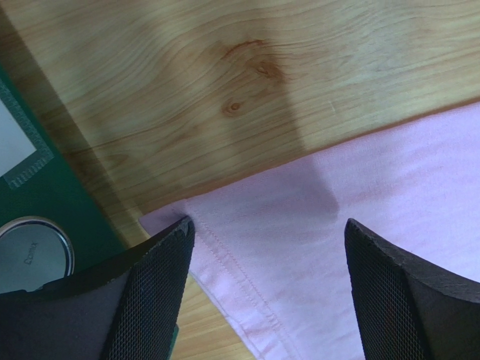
is the pink cloth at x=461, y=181 left of the jaws
[A] No
[B] Yes
=> [A]
Tell me the sideways offset of the round silver cap relative to the end effector.
[A] 2.7 inches right
[B] 2.7 inches left
=> [B]
Please estimate the fingertips' distance from the green book.
[A] 13.1 inches
[B] 3.7 inches
[C] 7.0 inches
=> [B]
Distance from the jaw tips to the pink cloth along the approach axis?
=> 0.8 inches.
